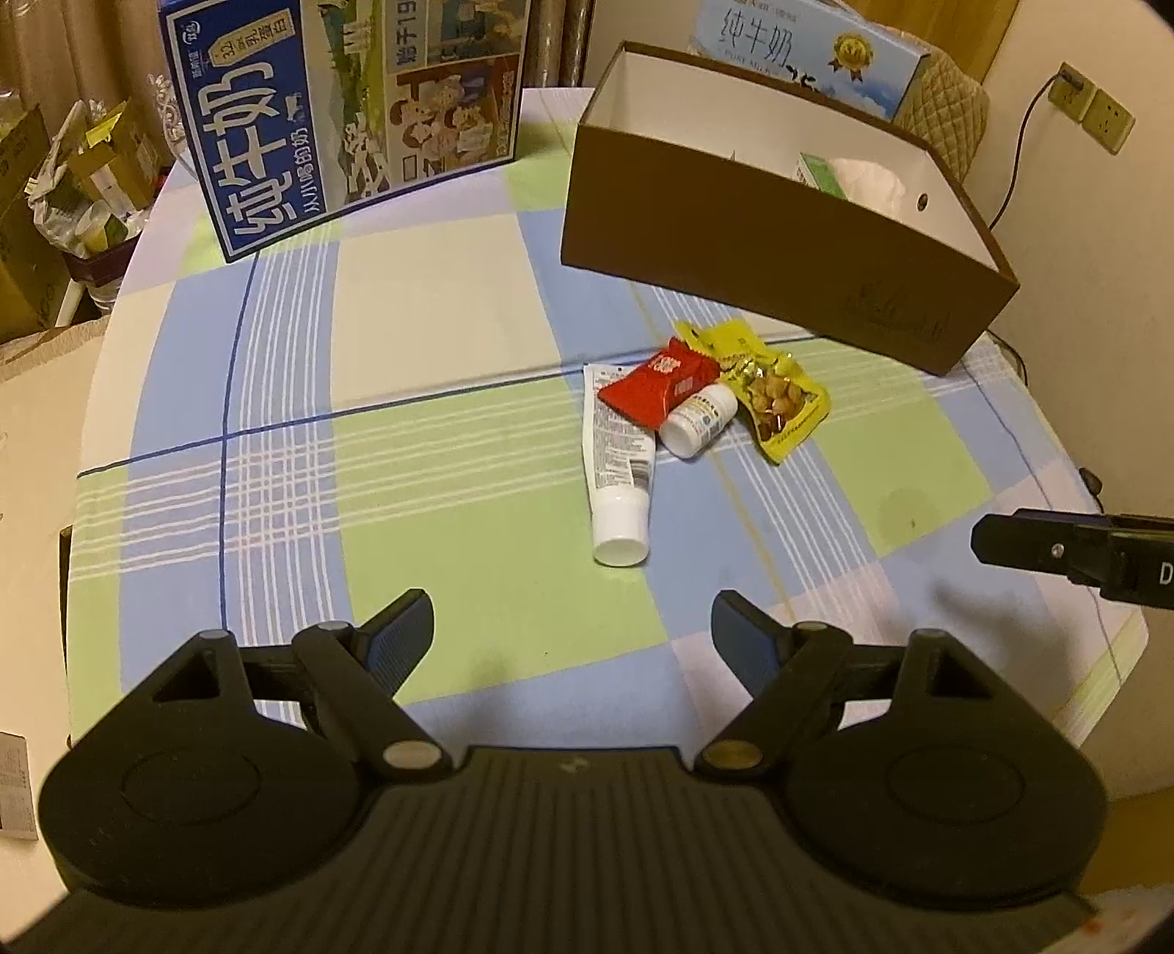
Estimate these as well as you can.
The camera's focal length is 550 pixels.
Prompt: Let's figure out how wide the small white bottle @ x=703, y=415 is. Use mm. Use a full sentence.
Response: Width-wise, the small white bottle @ x=703, y=415 comes in at 28 millimetres.

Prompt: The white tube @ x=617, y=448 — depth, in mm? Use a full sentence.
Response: The z-distance from the camera to the white tube @ x=617, y=448 is 302 millimetres.

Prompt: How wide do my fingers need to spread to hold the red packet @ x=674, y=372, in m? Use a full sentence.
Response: The estimated width of the red packet @ x=674, y=372 is 0.031 metres.

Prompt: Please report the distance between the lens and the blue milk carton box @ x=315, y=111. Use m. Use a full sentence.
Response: The camera is separated from the blue milk carton box @ x=315, y=111 by 0.302 metres.

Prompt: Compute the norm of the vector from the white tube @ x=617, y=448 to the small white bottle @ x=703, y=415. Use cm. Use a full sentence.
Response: The 3D distance between the white tube @ x=617, y=448 and the small white bottle @ x=703, y=415 comes to 5.3 centimetres.

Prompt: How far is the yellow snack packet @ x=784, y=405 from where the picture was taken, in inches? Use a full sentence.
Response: The yellow snack packet @ x=784, y=405 appears at a camera distance of 13.0 inches.

